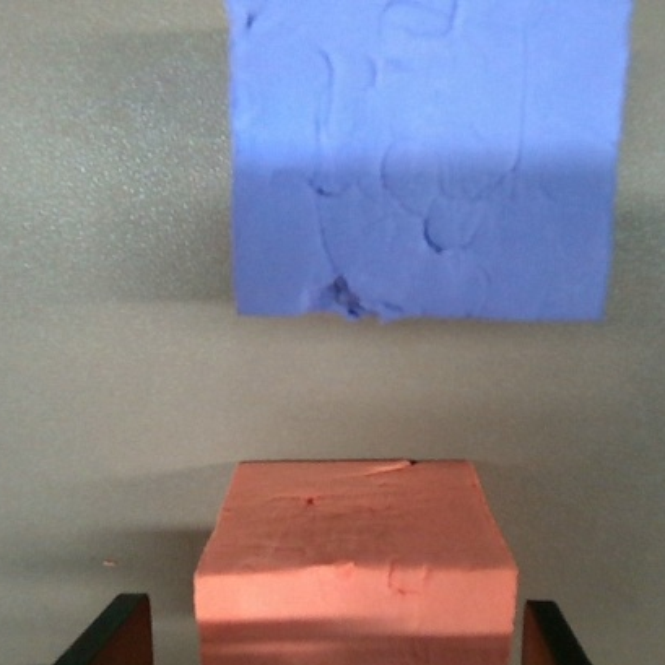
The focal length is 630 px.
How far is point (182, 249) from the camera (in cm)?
15.5
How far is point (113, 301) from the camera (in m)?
0.158
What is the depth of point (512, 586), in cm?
11.9
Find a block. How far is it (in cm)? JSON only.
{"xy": [356, 581], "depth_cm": 11.7}
